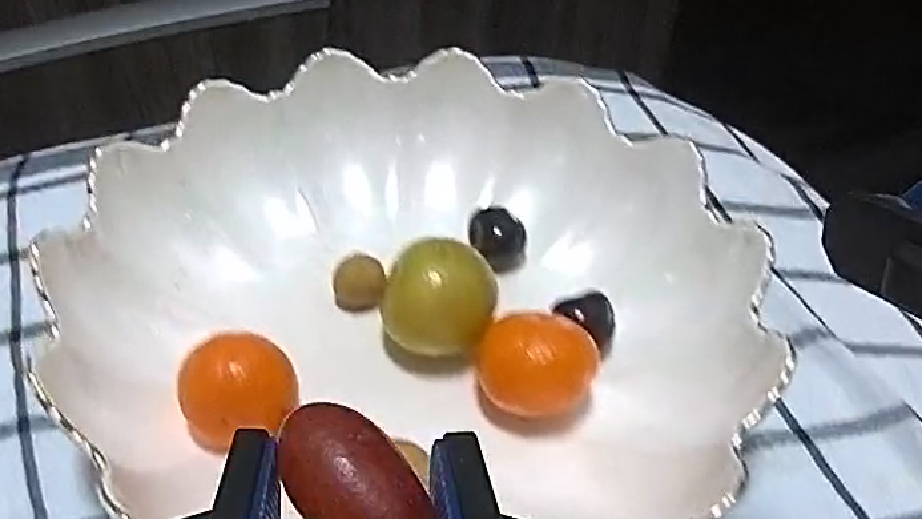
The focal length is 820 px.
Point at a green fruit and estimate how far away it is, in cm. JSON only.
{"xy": [438, 296], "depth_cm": 30.8}
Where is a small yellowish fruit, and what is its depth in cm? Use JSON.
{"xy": [359, 281], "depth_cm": 34.4}
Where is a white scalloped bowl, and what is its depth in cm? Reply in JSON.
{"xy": [229, 194], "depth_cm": 37.3}
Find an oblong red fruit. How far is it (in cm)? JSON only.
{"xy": [355, 501], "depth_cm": 11.1}
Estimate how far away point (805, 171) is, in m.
0.733
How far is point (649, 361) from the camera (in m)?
0.320
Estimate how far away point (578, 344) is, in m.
0.295
